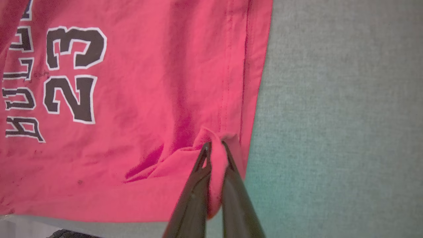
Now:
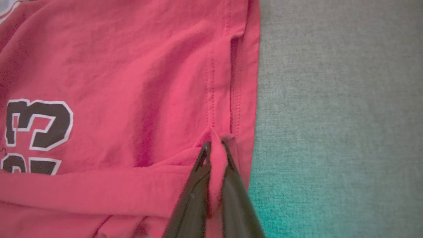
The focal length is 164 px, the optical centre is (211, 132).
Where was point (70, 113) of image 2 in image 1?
[104, 38]
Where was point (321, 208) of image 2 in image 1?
[316, 113]
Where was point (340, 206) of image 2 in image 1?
[333, 112]
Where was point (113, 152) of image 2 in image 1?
[144, 65]
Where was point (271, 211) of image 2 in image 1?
[274, 115]
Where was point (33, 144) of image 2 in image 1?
[75, 64]
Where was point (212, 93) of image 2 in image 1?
[230, 16]
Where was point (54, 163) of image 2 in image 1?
[92, 79]
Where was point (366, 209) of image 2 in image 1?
[355, 115]
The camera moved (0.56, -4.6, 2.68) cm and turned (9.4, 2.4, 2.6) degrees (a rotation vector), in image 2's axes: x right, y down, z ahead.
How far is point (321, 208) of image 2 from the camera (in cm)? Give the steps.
Same point in image 1: (316, 113)
Lens distortion: small
Corrected for the turn = (316, 113) rotated by (-9.4, -2.4, -2.6) degrees = (305, 136)
Disparity in y = 136 − 208 = -72 px
Pixels from centre = 136 − 132 = 4 px
Depth = (focal length × move down − pixels from centre × move ahead) ÷ disparity = (164 × (-4.6) − 4 × 2.68) ÷ (-72) = (-754.4 − 10.72) ÷ (-72) = -765.12 ÷ (-72) = 10.6 cm
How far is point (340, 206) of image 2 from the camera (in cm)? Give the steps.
Same point in image 1: (333, 112)
Lens distortion: small
Corrected for the turn = (333, 112) rotated by (-9.4, -2.4, -2.6) degrees = (321, 134)
Disparity in y = 134 − 206 = -72 px
Pixels from centre = 134 − 132 = 2 px
Depth = (focal length × move down − pixels from centre × move ahead) ÷ disparity = (164 × (-4.6) − 2 × 2.68) ÷ (-72) = (-754.4 − 5.36) ÷ (-72) = -759.76 ÷ (-72) = 10.6 cm
